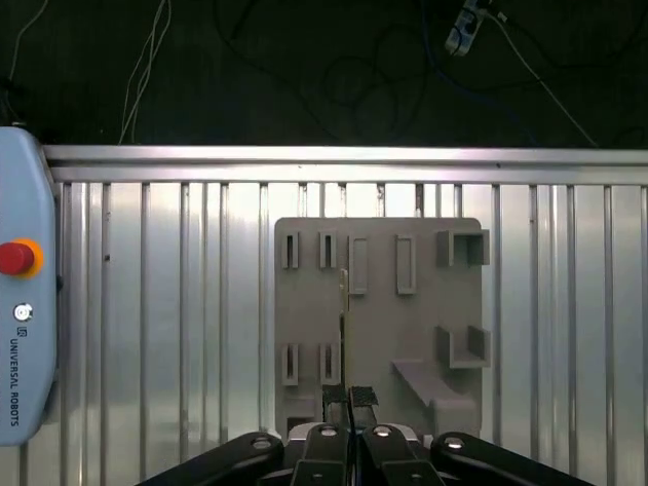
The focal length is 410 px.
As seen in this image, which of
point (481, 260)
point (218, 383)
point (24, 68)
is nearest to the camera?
point (481, 260)

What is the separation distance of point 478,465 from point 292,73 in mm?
1288

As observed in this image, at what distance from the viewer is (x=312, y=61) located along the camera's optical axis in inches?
49.14

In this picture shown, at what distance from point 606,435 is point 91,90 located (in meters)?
1.453

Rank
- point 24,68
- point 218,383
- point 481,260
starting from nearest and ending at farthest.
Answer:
1. point 481,260
2. point 218,383
3. point 24,68

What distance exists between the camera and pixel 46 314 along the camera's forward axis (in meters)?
0.370

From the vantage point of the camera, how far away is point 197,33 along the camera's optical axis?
4.088ft

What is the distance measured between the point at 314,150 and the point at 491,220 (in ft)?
0.642

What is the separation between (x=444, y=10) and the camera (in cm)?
126.8

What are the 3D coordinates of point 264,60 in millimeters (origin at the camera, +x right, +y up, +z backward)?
(-182, 559, -1245)

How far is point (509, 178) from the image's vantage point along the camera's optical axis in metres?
0.421

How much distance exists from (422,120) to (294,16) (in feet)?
1.670

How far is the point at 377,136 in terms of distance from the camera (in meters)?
1.243

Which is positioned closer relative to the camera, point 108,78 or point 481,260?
point 481,260

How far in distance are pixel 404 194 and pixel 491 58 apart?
109.6 cm

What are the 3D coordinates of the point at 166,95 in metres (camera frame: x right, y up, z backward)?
(-0.479, 0.451, -1.234)

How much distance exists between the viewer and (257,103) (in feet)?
4.059

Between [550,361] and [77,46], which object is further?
[77,46]

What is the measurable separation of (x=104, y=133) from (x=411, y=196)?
1143mm

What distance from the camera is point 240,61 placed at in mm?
1243

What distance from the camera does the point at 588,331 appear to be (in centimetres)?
41.9

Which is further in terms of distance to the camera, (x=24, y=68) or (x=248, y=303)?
(x=24, y=68)

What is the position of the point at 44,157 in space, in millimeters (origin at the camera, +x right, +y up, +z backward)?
(-272, 83, -391)
